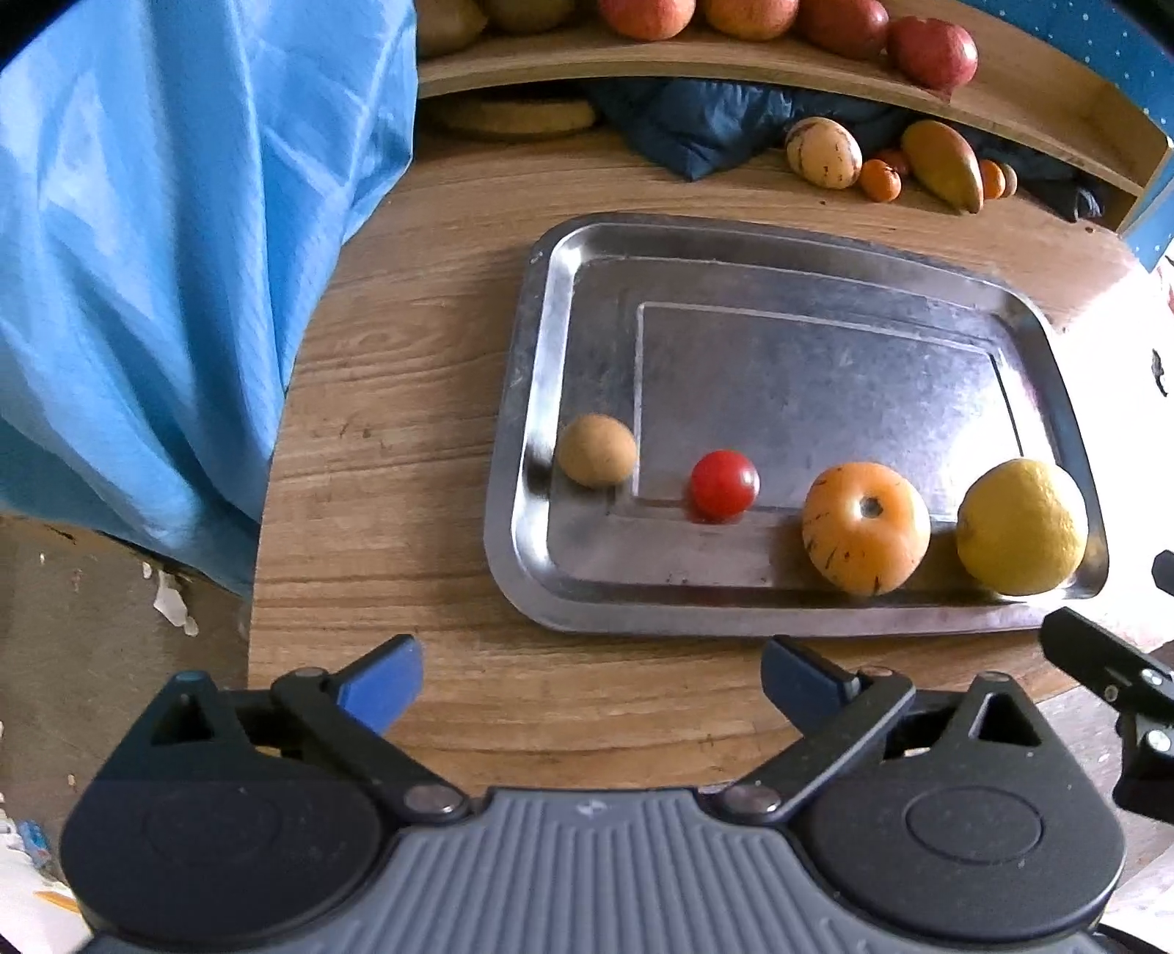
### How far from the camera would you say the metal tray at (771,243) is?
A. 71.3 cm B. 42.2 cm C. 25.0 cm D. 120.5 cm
C.

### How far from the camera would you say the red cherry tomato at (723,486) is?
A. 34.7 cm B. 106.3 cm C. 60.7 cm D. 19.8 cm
D.

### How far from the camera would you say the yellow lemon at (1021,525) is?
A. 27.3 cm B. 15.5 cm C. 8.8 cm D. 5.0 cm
B.

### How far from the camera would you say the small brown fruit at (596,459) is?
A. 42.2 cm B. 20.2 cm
B.

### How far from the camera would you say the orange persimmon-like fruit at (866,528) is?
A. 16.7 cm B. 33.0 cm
A.

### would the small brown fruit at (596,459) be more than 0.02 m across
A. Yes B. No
A.

